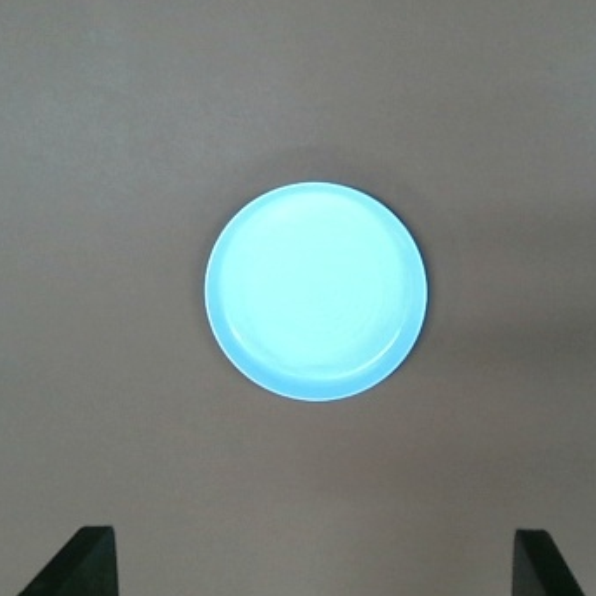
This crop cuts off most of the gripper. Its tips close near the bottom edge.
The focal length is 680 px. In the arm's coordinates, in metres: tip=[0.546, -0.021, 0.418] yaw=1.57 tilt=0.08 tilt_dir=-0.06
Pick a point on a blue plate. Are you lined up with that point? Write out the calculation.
Blue plate: at (313, 284)
Spot straight below the gripper: (347, 301)
Error right in the image ≈ -0.028 m
Error up in the image ≈ 0.016 m
Image right, in the arm's axes = (cos(yaw), sin(yaw)) = (cos(1.57), sin(1.57)) = (0.001, 1.000)
Image up, in the arm's axes = (-sin(yaw), cos(yaw)) = (-1.000, 0.001)
Move = error right * image right + error up * image up = -0.028 * (0.001, 1.000) + 0.016 * (-1.000, 0.001) = (-0.016, -0.028) m
Target = tip + move = (0.546, -0.021) + (-0.016, -0.028) = (0.530, -0.049) m
Length of the move = sqrt((-0.016)^2 + (-0.028)^2) = 0.032 m
Lined up (within 0.02 m)? 0.032 >= 0.02, so no
